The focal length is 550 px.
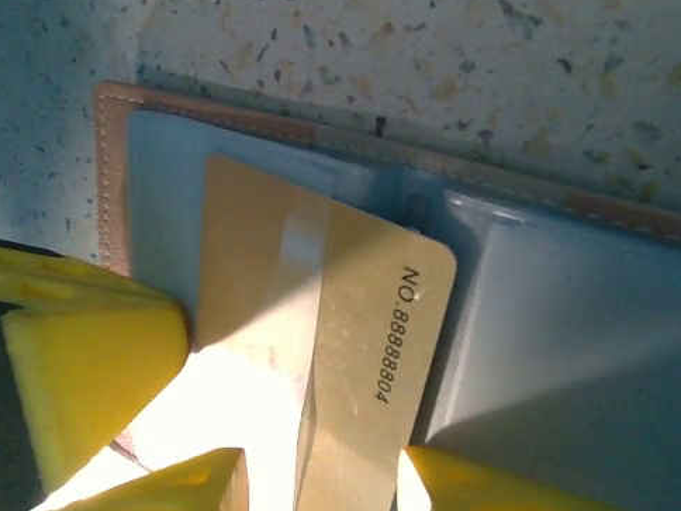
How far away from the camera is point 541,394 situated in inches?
3.26

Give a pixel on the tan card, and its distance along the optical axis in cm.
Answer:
(284, 293), 10.2 cm

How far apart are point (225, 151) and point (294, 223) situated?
0.02 meters

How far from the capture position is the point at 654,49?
0.07 metres

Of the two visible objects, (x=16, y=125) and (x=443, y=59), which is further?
(x=16, y=125)

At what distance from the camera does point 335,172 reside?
0.09 metres

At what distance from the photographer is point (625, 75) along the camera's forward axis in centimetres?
7.2

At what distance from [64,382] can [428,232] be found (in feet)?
0.22

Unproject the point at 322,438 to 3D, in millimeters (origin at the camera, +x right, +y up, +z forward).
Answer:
(-3, -35, 106)

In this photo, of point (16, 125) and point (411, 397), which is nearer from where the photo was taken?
point (411, 397)

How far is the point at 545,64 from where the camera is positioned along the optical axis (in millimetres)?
76

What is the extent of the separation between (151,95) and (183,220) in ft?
0.10

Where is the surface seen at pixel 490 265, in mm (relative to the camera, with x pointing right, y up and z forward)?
(22, -2, 82)

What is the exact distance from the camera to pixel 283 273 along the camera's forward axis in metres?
0.10

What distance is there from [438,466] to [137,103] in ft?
0.32

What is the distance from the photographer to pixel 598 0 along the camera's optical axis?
0.233 feet

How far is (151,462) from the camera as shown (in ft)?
0.49

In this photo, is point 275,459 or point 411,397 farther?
point 275,459
